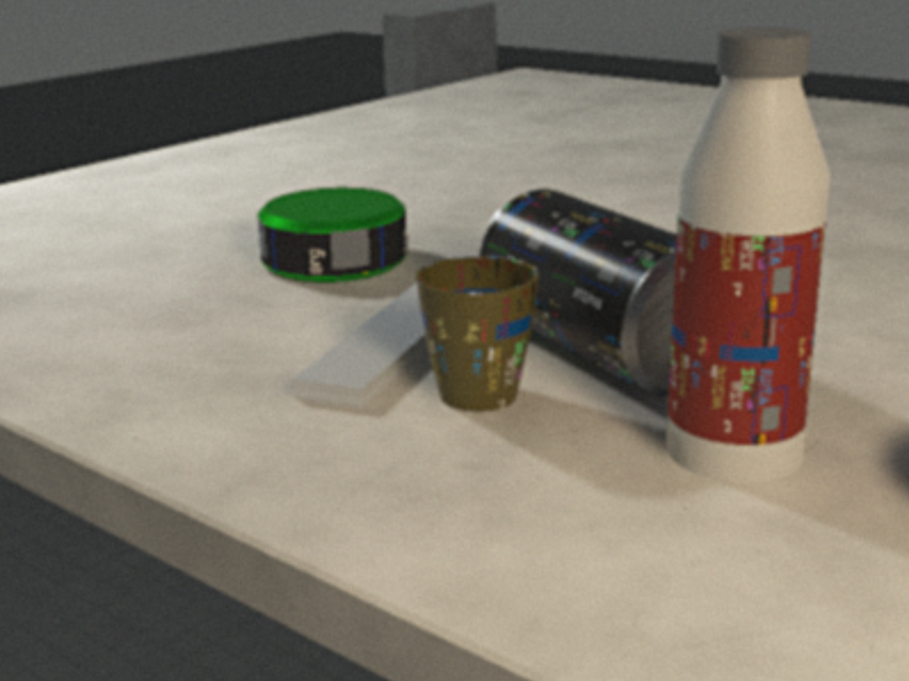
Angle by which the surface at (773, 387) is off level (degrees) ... 90
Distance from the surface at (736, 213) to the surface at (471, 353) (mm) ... 129
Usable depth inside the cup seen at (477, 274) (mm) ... 49
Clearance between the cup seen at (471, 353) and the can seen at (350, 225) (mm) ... 144
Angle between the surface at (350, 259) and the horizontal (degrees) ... 90
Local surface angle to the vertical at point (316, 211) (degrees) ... 89
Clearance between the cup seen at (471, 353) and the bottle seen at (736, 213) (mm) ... 61
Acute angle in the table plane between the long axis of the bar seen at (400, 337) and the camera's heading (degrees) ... 22
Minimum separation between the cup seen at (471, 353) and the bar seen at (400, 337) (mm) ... 22
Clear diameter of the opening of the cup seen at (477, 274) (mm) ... 47
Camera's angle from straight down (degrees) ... 69
